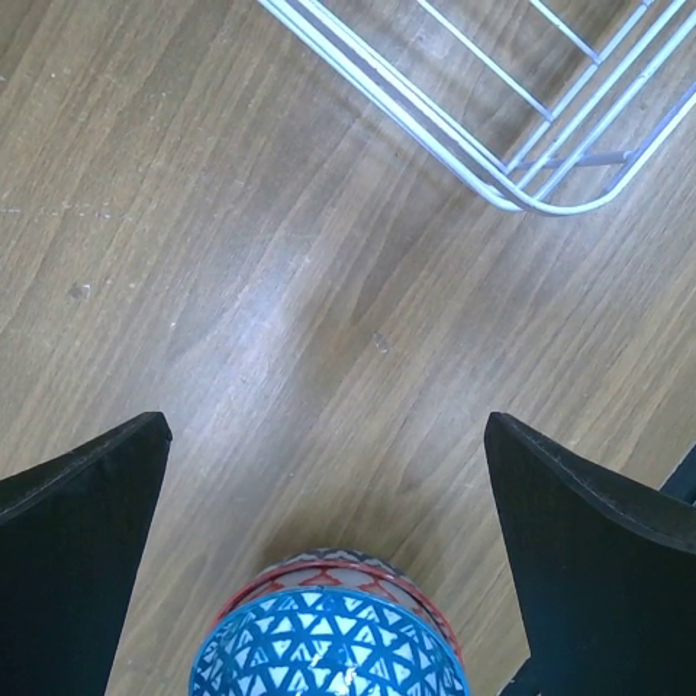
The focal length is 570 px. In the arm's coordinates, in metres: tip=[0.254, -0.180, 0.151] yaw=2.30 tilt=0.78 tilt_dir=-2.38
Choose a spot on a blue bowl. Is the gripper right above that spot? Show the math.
Blue bowl: pixel (305, 641)
Going straight down, the gripper lands at: (345, 365)
Error right in the picture ≈ -0.011 m
Error up in the picture ≈ -0.090 m
Picture right, in the arm's axes = (cos(yaw), sin(yaw)) = (cos(2.30), sin(2.30)) = (-0.666, 0.746)
Picture up, in the arm's axes = (-sin(yaw), cos(yaw)) = (-0.746, -0.666)
Move = error right · picture right + error up · picture up = -0.011 · (-0.666, 0.746) + (-0.090) · (-0.746, -0.666) = (0.074, 0.052) m
Goal = tip + move = (0.254, -0.180) + (0.074, 0.052) = (0.328, -0.128) m
Length of the move = √(0.074² + 0.052²) = 0.090 m
Lined up (within 0.02 m)? 0.090 ≥ 0.02, so no
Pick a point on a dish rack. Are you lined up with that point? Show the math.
Dish rack: pixel (550, 97)
Going straight down, the gripper lands at: (345, 365)
Error right in the picture ≈ 0.097 m
Error up in the picture ≈ 0.127 m
Picture right, in the arm's axes = (cos(yaw), sin(yaw)) = (cos(2.30), sin(2.30)) = (-0.666, 0.746)
Picture up, in the arm's axes = (-sin(yaw), cos(yaw)) = (-0.746, -0.666)
Move = error right · picture right + error up · picture up = 0.097 · (-0.666, 0.746) + 0.127 · (-0.746, -0.666) = (-0.159, -0.012) m
Goal = tip + move = (0.254, -0.180) + (-0.159, -0.012) = (0.095, -0.192) m
Length of the move = √((-0.159)² + (-0.012)²) = 0.159 m
Lined up (within 0.02 m)? 0.159 ≥ 0.02, so no
